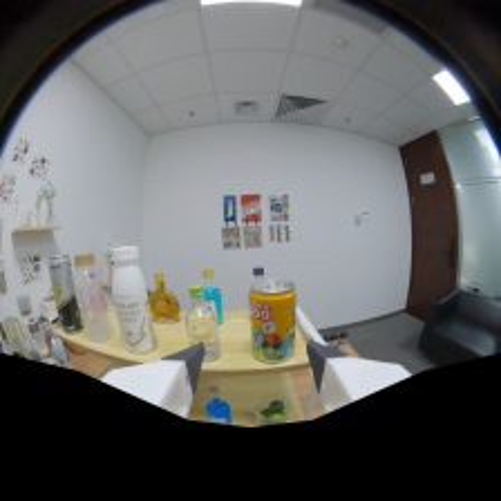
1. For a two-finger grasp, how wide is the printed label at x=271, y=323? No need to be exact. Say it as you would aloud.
two inches
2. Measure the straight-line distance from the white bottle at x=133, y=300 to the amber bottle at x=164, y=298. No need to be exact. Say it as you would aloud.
five inches
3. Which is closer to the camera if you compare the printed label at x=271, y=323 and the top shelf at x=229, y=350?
the printed label
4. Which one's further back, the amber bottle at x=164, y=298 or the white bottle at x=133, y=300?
the amber bottle
